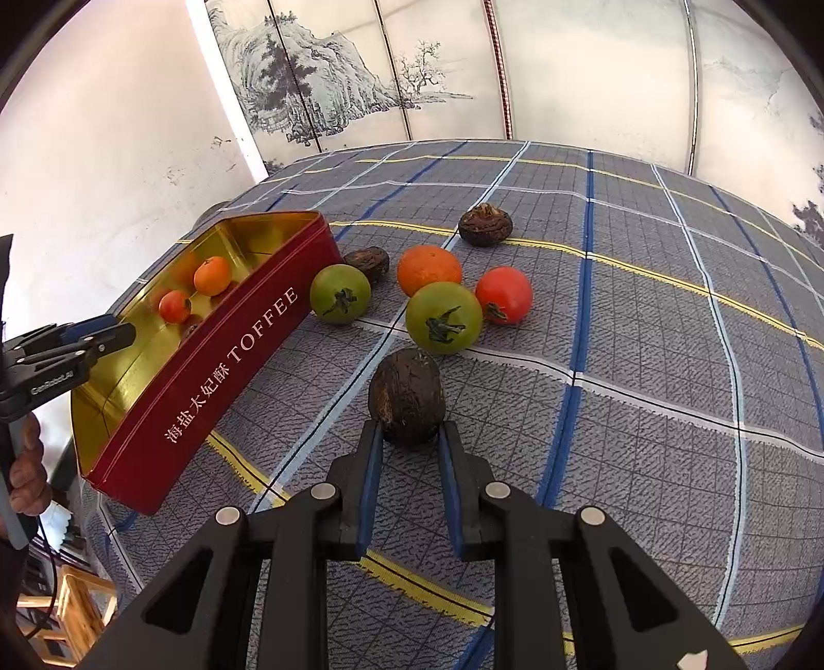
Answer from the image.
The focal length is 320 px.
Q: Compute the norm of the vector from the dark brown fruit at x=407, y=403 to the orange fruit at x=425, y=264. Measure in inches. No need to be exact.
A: 4 in
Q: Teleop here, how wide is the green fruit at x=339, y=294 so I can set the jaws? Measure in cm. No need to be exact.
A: 4 cm
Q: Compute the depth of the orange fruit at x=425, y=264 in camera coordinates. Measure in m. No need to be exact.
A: 0.17 m
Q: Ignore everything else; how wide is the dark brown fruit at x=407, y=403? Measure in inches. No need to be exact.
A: 1 in
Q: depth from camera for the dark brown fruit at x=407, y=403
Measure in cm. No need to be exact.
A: 11 cm
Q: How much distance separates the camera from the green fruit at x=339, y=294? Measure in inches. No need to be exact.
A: 7 in
